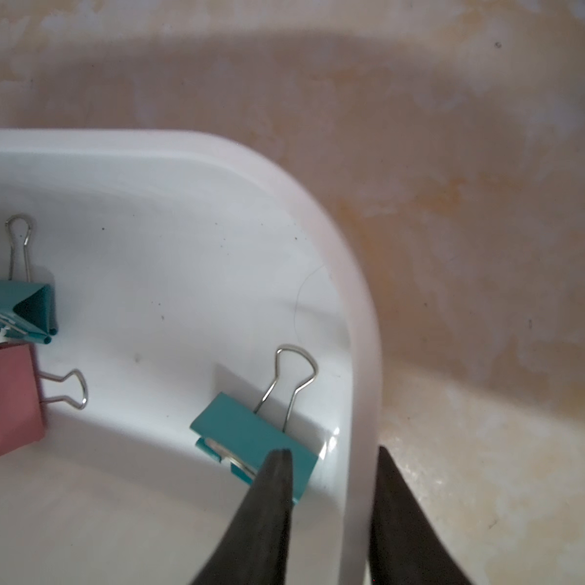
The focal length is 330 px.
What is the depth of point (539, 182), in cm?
11.8
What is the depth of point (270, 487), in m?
0.08
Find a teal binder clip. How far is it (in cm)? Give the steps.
Pixel: (237, 435)
Opposite edges: (235, 475), (317, 364)
Size in the image = √((317 - 235)² + (475 - 364)²) = 138 px
Physical size ≈ 5.7 cm
Depth = focal length · physical size / size in the image = 330 · 5.7 / 138 = 13.6 cm
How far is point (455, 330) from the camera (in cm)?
13.0
